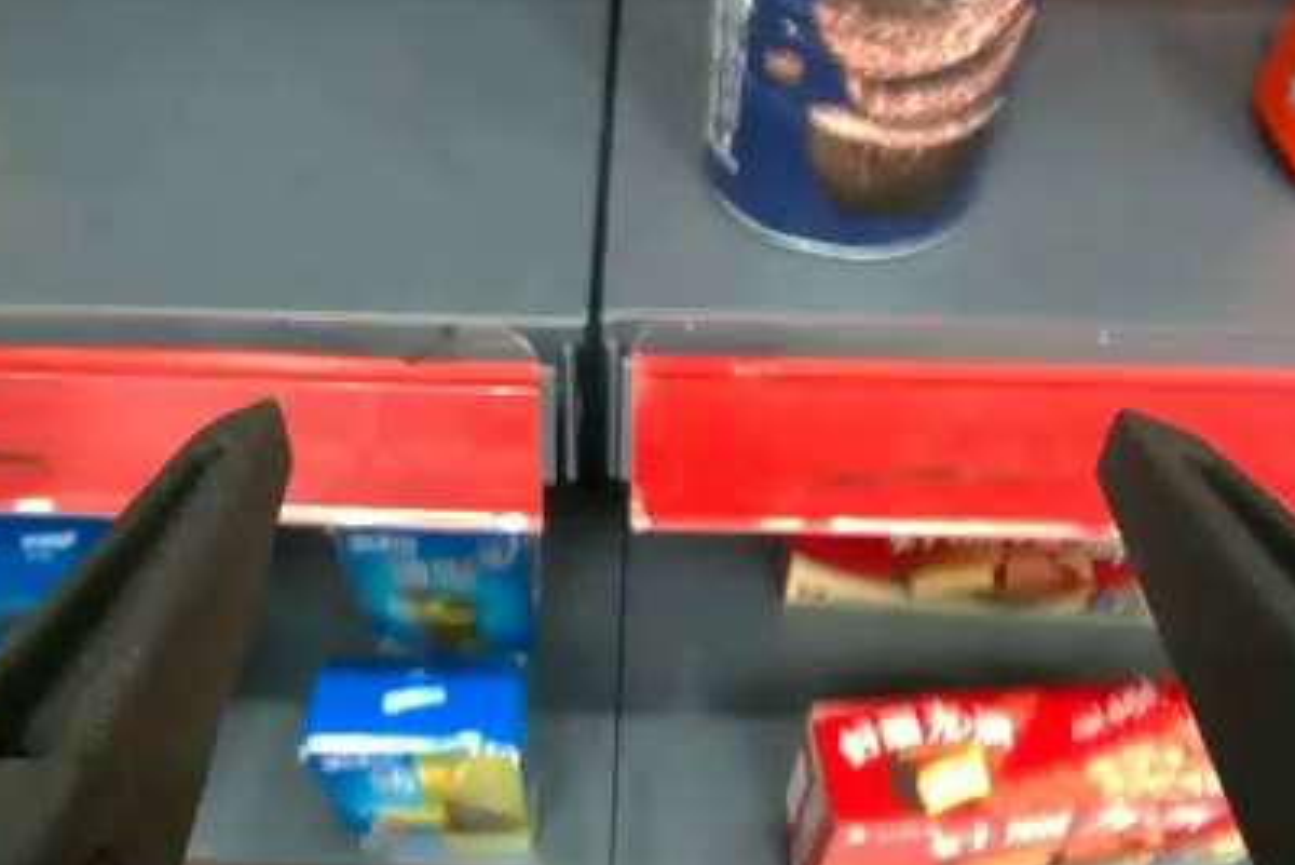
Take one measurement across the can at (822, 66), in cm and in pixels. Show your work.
Real span ≈ 6.0 cm
Edge pixels: (714, 61), (1008, 76)
Span in pixels = √((1008 − 714)² + (76 − 61)²) = 294 px
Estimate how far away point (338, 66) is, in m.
0.291
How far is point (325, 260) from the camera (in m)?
0.245
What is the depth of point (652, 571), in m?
0.643
